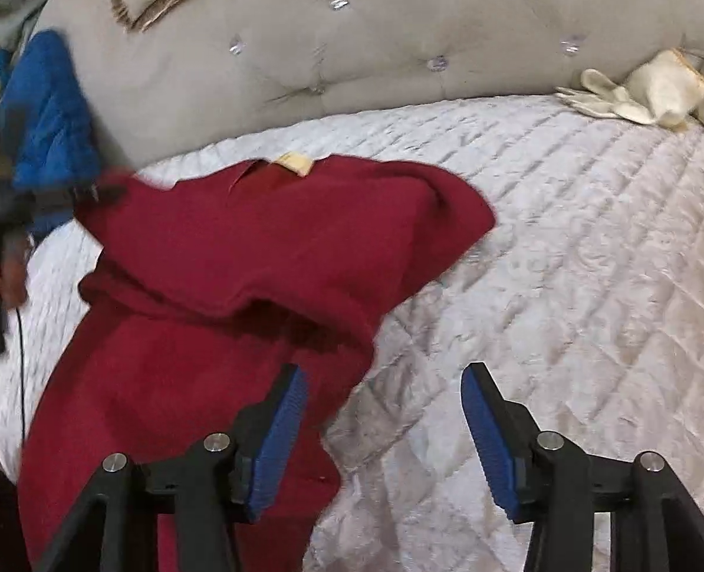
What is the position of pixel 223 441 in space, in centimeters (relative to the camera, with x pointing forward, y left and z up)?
(7.6, 3.1, -3.7)

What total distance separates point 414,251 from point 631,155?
204 mm

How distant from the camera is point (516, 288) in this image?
18.1 cm

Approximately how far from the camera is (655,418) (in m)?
0.112

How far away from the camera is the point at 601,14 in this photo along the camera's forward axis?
0.708 ft

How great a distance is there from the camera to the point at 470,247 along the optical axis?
0.208 metres

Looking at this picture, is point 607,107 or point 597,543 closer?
point 597,543

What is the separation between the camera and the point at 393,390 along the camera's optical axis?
6.77 inches

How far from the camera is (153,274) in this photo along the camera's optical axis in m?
0.210

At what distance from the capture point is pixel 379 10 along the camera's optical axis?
0.963ft

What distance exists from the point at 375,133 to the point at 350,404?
264 millimetres

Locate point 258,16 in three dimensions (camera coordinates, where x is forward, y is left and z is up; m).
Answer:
(0.336, 0.121, 0.321)

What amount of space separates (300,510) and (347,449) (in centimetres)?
3.8

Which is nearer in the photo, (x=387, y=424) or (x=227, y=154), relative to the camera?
(x=387, y=424)

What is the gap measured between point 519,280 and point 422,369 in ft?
0.237

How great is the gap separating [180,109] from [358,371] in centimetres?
52.8

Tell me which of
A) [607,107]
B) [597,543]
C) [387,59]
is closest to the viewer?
[597,543]

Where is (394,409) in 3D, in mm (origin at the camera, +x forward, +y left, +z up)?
(166, -20, -59)

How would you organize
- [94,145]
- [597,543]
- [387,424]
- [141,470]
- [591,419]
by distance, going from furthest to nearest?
[94,145] → [387,424] → [591,419] → [597,543] → [141,470]

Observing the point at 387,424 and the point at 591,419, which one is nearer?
the point at 591,419

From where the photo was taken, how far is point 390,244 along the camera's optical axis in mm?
183

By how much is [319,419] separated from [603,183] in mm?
237

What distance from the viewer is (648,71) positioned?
0.223 meters
